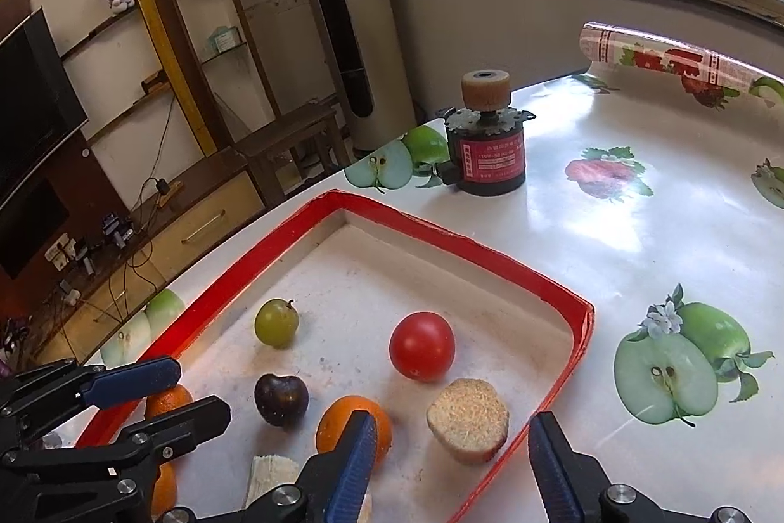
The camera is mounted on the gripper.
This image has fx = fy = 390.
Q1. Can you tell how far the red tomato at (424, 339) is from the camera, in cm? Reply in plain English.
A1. In camera coordinates, the red tomato at (424, 339) has a depth of 17.7 centimetres.

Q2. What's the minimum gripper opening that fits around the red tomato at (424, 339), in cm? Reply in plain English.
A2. The red tomato at (424, 339) measures 3.1 centimetres across.

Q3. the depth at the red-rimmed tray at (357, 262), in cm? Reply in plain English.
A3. From the lens, the red-rimmed tray at (357, 262) is about 25.4 centimetres away.

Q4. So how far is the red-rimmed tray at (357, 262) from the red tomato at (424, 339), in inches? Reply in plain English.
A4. A straight line from the red-rimmed tray at (357, 262) to the red tomato at (424, 339) would be 4.1 inches long.

